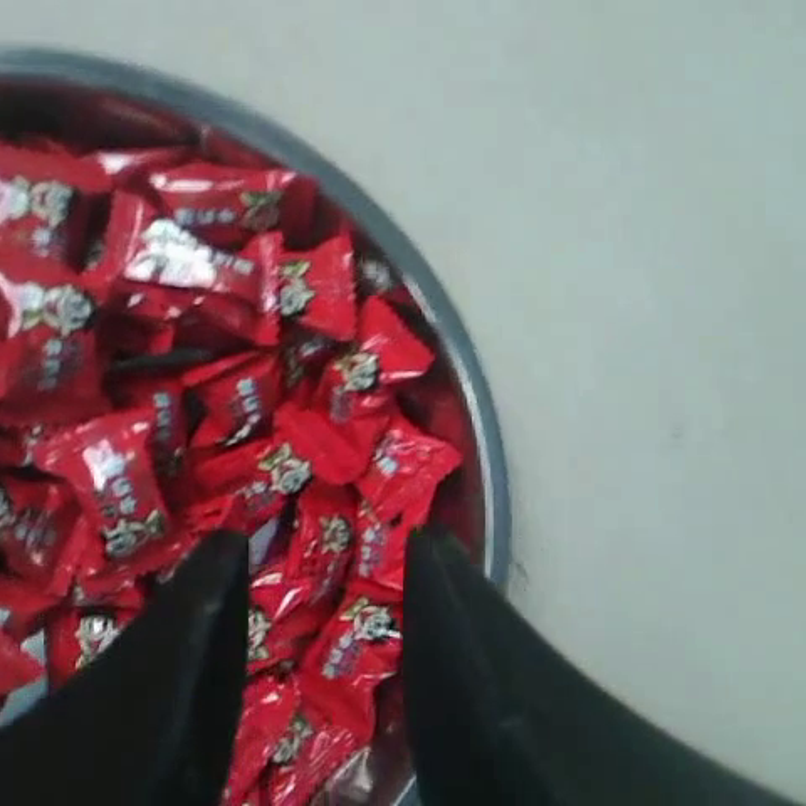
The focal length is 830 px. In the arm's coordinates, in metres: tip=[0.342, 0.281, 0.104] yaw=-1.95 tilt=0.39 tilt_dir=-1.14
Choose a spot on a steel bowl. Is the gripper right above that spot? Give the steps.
Steel bowl: pixel (54, 93)
Spot straight below the gripper: (212, 449)
Gap right in the picture ≈ -0.041 m
Gap up in the picture ≈ 0.088 m
Picture right, in the arm's axes = (cos(yaw), sin(yaw)) = (cos(-1.95), sin(-1.95)) = (-0.370, -0.929)
Picture up, in the arm's axes = (-sin(yaw), cos(yaw)) = (0.929, -0.370)
Move = gap right × picture right + gap up × picture up = -0.041 × (-0.370, -0.929) + 0.088 × (0.929, -0.370) = (0.097, 0.006) m
Goal = tip + move = (0.342, 0.281) + (0.097, 0.006) = (0.439, 0.287) m
Length of the move = √(0.097² + 0.006²) = 0.097 m
Lined up (within 0.02 m)? 0.097 ≥ 0.02, so no
